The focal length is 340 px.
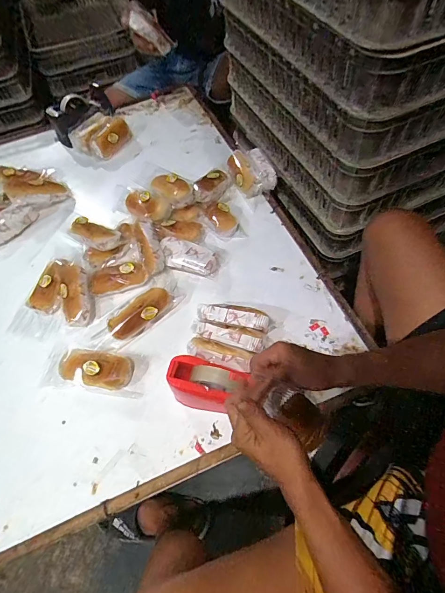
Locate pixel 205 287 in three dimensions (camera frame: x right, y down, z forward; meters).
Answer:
(-0.036, -0.021, 0.790)

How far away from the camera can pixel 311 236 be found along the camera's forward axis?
2.803ft

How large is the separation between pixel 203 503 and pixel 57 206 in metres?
0.88

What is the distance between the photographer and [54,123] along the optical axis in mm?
1159

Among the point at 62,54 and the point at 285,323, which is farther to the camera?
the point at 62,54

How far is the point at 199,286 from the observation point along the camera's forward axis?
78.8cm

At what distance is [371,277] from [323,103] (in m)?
0.33

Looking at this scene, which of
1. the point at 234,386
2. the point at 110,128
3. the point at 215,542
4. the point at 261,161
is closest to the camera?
the point at 234,386

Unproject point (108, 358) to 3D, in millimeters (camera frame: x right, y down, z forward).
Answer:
(-232, 128, 699)

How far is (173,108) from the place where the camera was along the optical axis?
1.24 metres

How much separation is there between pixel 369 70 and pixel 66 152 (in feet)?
3.33

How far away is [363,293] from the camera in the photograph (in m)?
0.66

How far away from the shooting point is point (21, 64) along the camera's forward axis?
4.601ft

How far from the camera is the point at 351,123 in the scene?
55.6cm

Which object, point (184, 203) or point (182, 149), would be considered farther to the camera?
point (182, 149)

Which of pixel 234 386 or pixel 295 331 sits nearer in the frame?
pixel 234 386

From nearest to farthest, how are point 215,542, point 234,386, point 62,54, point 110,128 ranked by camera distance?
point 234,386, point 215,542, point 110,128, point 62,54

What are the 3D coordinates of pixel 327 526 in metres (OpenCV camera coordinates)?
(0.116, 0.250, 0.356)

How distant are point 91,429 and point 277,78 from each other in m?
0.82

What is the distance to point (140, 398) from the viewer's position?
674 millimetres

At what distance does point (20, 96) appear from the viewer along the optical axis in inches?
59.05

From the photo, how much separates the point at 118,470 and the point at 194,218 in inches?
23.21

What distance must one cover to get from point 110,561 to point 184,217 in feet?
2.83
